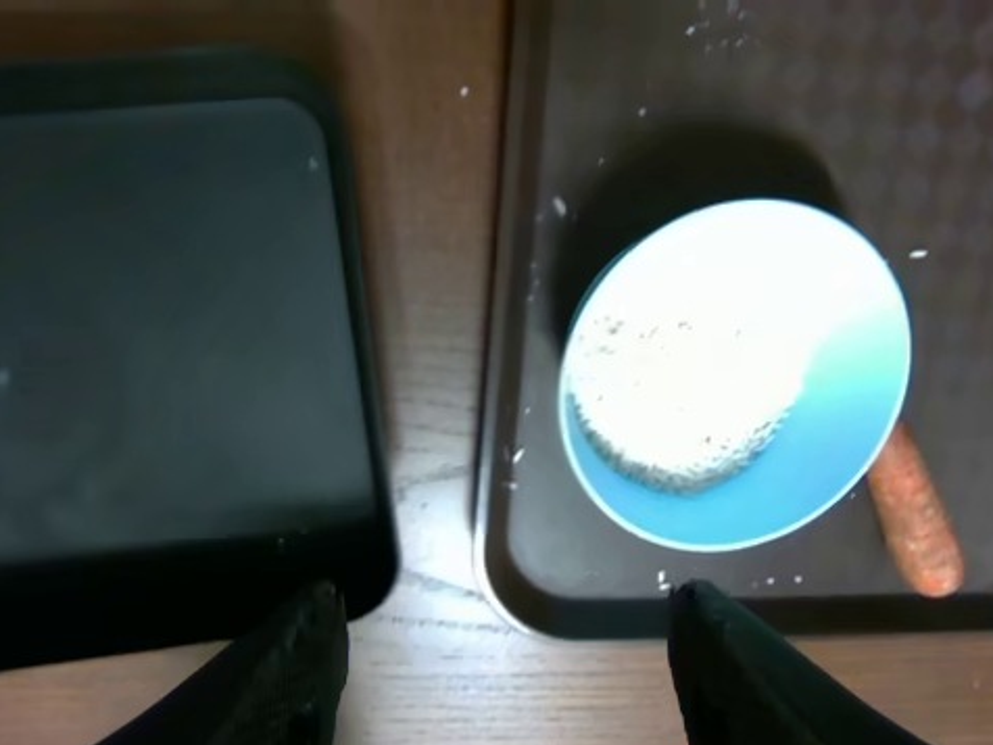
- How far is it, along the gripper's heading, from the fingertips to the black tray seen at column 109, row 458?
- It's 5.4 inches.
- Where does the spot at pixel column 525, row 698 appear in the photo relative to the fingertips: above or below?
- In the photo, the spot at pixel column 525, row 698 is below the fingertips.
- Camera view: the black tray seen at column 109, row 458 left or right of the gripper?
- Left!
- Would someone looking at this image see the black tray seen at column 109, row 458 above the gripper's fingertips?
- Yes.
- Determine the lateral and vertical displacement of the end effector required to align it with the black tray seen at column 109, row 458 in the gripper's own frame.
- The gripper should go 5.7 inches to the left and 2.5 inches down.
